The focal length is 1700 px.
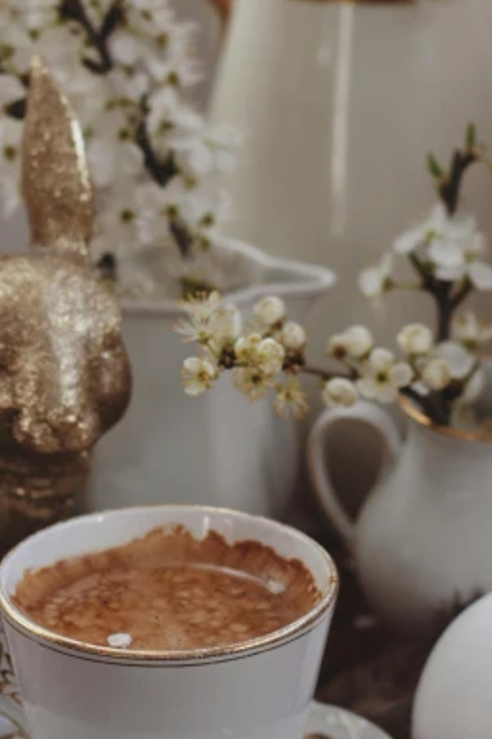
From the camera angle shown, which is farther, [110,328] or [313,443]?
[313,443]

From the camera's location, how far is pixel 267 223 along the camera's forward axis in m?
0.85

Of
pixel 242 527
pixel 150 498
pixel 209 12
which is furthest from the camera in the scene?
pixel 209 12

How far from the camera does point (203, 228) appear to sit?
766mm

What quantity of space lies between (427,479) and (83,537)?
0.17 metres

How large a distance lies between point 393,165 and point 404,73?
4cm

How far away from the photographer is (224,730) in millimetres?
571

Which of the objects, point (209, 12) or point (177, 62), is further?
point (209, 12)

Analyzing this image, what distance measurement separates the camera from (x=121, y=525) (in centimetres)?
65

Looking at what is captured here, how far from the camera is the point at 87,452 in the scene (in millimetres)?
665

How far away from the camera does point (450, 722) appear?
656mm

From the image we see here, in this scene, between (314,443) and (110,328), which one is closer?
(110,328)

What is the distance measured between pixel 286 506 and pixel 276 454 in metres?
0.04

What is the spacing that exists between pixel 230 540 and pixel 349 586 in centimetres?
21

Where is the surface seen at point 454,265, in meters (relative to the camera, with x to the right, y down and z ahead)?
(0.09, -0.04, 0.71)

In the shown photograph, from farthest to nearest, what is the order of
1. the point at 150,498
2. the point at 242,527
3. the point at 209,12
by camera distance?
the point at 209,12
the point at 150,498
the point at 242,527

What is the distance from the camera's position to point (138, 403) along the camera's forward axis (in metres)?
0.77

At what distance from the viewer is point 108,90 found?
75 cm

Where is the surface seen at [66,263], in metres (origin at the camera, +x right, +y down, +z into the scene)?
(-0.07, -0.04, 0.68)

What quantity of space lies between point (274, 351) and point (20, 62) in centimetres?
21

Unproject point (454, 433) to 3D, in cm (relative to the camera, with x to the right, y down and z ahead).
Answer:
(9, 3, 72)

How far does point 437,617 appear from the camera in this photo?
0.73 m

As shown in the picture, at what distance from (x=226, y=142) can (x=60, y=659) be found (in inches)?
11.0
